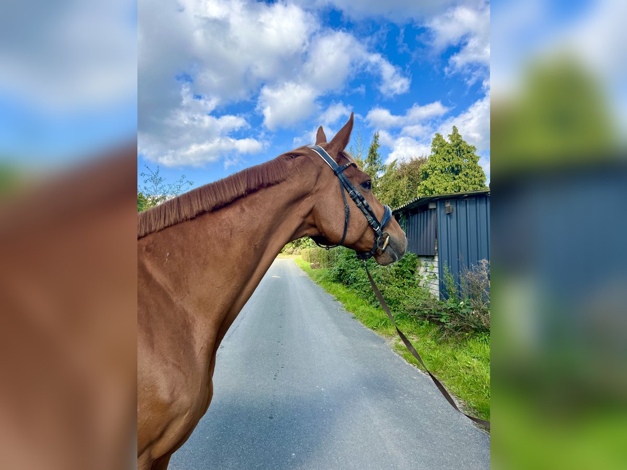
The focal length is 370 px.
Q: What's the camera depth reading for the leather lead rope at <416, 353>?
A: About 1.50 meters
Q: Would you mind estimating how wide the leather lead rope at <416, 353> is?
A: About 0.02 meters
